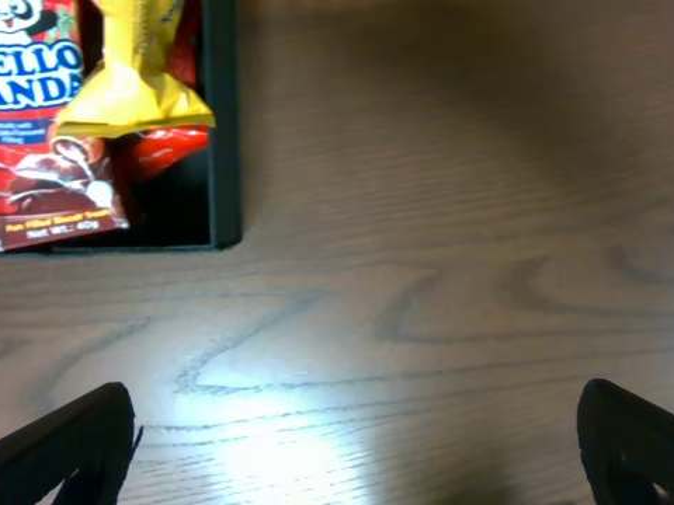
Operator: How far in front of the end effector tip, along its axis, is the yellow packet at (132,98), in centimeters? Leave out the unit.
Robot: 12.9
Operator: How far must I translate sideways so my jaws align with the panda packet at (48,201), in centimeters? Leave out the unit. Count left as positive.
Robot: 14.0
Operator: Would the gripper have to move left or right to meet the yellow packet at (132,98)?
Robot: left
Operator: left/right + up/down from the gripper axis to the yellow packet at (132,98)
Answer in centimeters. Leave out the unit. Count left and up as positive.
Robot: (9.2, 5.0)
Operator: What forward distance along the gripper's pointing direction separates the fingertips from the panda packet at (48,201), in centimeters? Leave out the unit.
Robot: 12.7
